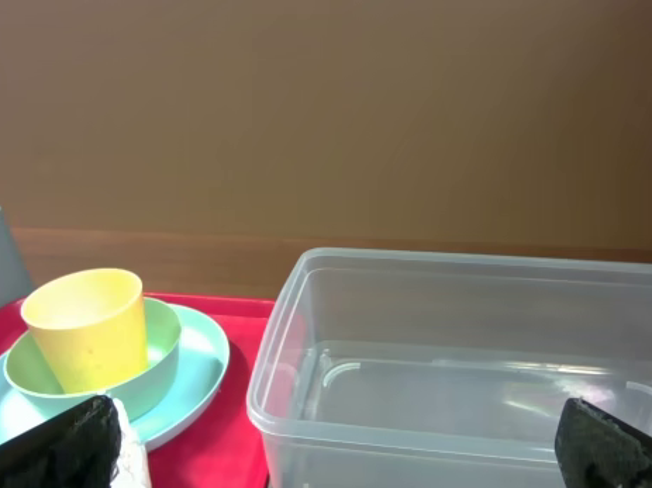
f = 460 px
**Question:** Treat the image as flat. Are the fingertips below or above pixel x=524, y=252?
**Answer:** Below.

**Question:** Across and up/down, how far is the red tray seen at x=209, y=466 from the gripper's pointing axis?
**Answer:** Left 8.4 cm and down 17.6 cm.

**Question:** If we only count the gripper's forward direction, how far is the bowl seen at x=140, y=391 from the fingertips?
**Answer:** Approximately 16.7 cm.

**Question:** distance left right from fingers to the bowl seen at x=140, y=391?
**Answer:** Left 13.5 cm.

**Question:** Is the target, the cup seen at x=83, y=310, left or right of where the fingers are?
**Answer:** Left.

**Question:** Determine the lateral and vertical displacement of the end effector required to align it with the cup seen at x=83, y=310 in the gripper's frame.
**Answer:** Left 17.9 cm and down 9.8 cm.

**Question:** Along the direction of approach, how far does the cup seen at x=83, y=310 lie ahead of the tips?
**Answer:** Approximately 19.9 cm.

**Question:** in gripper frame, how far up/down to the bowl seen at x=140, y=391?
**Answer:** Down 14.3 cm.

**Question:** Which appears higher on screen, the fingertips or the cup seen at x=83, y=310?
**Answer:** The cup seen at x=83, y=310.

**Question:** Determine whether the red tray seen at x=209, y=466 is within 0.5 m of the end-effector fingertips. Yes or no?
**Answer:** Yes.

